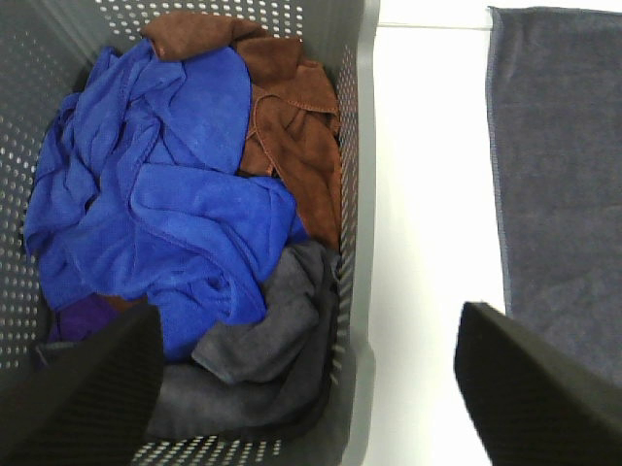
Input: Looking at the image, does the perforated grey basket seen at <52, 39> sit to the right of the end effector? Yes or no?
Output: No.
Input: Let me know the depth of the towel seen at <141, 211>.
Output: 38.3 centimetres.
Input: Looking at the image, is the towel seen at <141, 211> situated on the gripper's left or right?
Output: Left.
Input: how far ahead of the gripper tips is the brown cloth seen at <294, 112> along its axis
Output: 33.3 centimetres.
